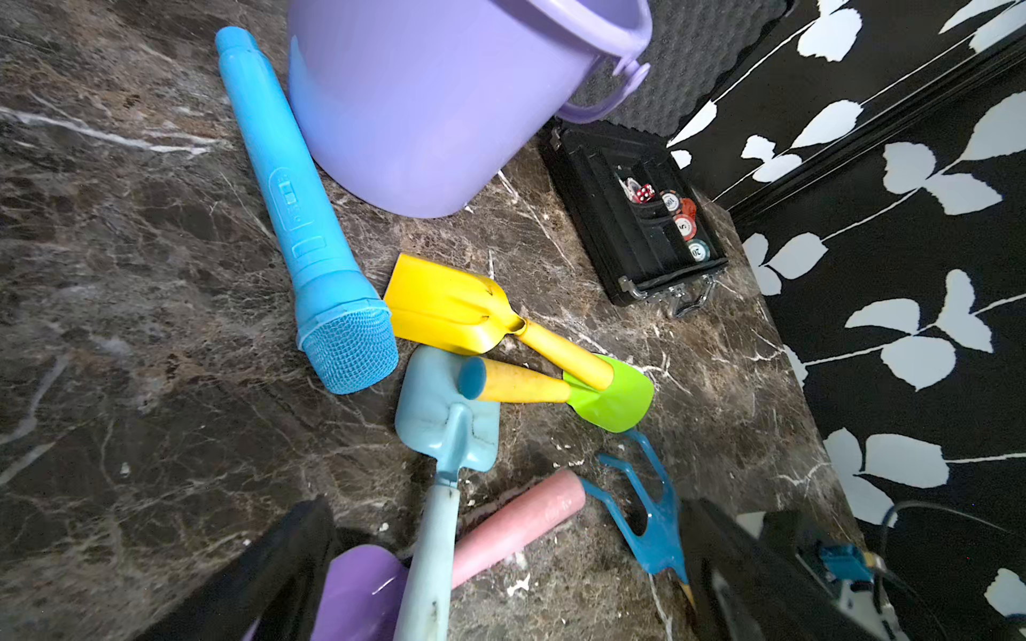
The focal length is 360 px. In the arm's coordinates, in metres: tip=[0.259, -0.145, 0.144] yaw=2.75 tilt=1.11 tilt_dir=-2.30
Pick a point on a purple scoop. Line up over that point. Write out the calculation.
Purple scoop: pixel (360, 594)
Spot straight below the gripper: (364, 527)
Offset right in the image ≈ 0.002 m
Offset up in the image ≈ -0.027 m
Image right, in the arm's axes = (cos(yaw), sin(yaw)) = (cos(2.75), sin(2.75)) = (-0.924, 0.382)
Image up, in the arm's axes = (-sin(yaw), cos(yaw)) = (-0.382, -0.924)
Move = offset right × image right + offset up × image up = 0.002 × (-0.924, 0.382) + (-0.027) × (-0.382, -0.924) = (0.008, 0.026) m
Target = tip + move = (0.259, -0.145) + (0.008, 0.026) = (0.267, -0.119) m
Length of the move = √(0.008² + 0.026²) = 0.027 m
Lined up to begin with (within 0.02 m)? 0.027 ≥ 0.02, so no
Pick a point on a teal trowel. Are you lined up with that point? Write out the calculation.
Teal trowel: pixel (445, 416)
Spot straight below the gripper: (364, 527)
Offset right in the image ≈ 0.027 m
Offset up in the image ≈ 0.052 m
Image right, in the arm's axes = (cos(yaw), sin(yaw)) = (cos(2.75), sin(2.75)) = (-0.924, 0.382)
Image up, in the arm's axes = (-sin(yaw), cos(yaw)) = (-0.382, -0.924)
Move = offset right × image right + offset up × image up = 0.027 × (-0.924, 0.382) + 0.052 × (-0.382, -0.924) = (-0.045, -0.038) m
Target = tip + move = (0.259, -0.145) + (-0.045, -0.038) = (0.214, -0.183) m
Length of the move = √((-0.045)² + (-0.038)²) = 0.059 m
Lined up (within 0.02 m)? 0.059 ≥ 0.02, so no
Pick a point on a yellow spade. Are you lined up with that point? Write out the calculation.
Yellow spade: pixel (445, 302)
Spot straight below the gripper: (364, 527)
Offset right in the image ≈ 0.023 m
Offset up in the image ≈ 0.127 m
Image right, in the arm's axes = (cos(yaw), sin(yaw)) = (cos(2.75), sin(2.75)) = (-0.924, 0.382)
Image up, in the arm's axes = (-sin(yaw), cos(yaw)) = (-0.382, -0.924)
Move = offset right × image right + offset up × image up = 0.023 × (-0.924, 0.382) + 0.127 × (-0.382, -0.924) = (-0.070, -0.109) m
Target = tip + move = (0.259, -0.145) + (-0.070, -0.109) = (0.189, -0.254) m
Length of the move = √((-0.070)² + (-0.109)²) = 0.130 m
Lined up (within 0.02 m)? 0.130 ≥ 0.02, so no
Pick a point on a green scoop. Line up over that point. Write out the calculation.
Green scoop: pixel (611, 396)
Spot straight below the gripper: (364, 527)
Offset right in the image ≈ 0.190 m
Offset up in the image ≈ 0.097 m
Image right, in the arm's axes = (cos(yaw), sin(yaw)) = (cos(2.75), sin(2.75)) = (-0.924, 0.382)
Image up, in the arm's axes = (-sin(yaw), cos(yaw)) = (-0.382, -0.924)
Move = offset right × image right + offset up × image up = 0.190 × (-0.924, 0.382) + 0.097 × (-0.382, -0.924) = (-0.213, -0.017) m
Target = tip + move = (0.259, -0.145) + (-0.213, -0.017) = (0.046, -0.162) m
Length of the move = √((-0.213)² + (-0.017)²) = 0.214 m
Lined up to begin with (within 0.02 m)? 0.214 ≥ 0.02, so no
